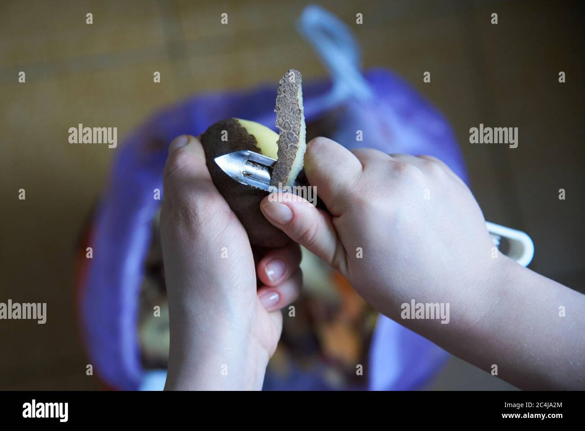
> What's the depth to the vegetable peeler?
Approx. 35.5 centimeters.
> I'd like the real length of the vegetable peeler, please.
Approx. 17.3 centimeters.
